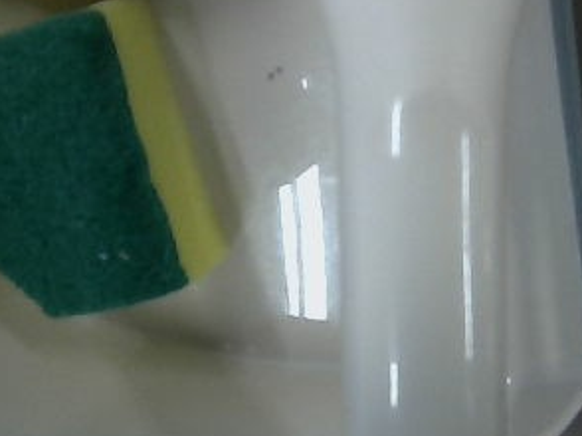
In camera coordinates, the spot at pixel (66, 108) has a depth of 17.6 cm.
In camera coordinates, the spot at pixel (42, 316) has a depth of 21.7 cm.
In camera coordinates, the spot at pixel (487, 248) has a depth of 11.1 cm.
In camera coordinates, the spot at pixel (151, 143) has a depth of 18.3 cm.
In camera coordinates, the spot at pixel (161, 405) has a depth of 20.3 cm.
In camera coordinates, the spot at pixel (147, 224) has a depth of 18.0 cm.
